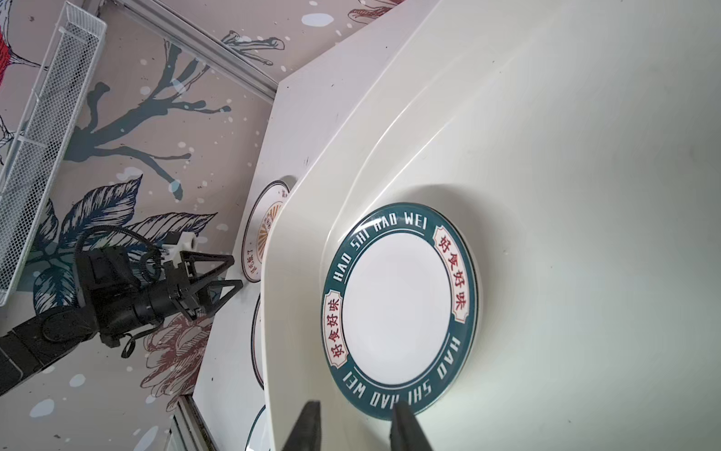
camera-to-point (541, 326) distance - 0.218 metres
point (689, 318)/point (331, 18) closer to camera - point (689, 318)
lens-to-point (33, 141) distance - 0.507 metres
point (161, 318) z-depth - 0.479 metres
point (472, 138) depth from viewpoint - 0.302 metres
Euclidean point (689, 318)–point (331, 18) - 0.584 metres
